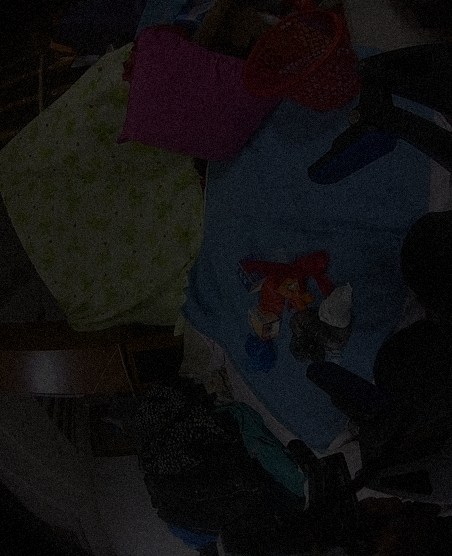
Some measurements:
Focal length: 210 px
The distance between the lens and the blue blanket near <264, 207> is 49 cm.
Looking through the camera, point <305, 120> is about 35 cm away.
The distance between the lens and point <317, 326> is 34 cm.
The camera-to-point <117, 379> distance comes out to 104 cm.
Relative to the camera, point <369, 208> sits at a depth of 28 cm.
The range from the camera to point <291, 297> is 40 cm.
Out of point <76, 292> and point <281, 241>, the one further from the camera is point <76, 292>.
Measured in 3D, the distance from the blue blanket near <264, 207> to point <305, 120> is 23 cm.
